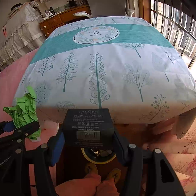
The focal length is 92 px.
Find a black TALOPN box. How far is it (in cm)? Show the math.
Position in the image: (88, 126)
Edges: (61, 129), (114, 129)
Size in the image = 114 - 61 = 53 px
Physical size ≈ 6.1 cm
Distance from the camera = focal length × physical size / size in the image = 92 × 6.1 / 53 = 10.6 cm
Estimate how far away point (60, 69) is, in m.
0.26
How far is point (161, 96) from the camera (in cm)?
15.3
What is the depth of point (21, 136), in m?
0.10
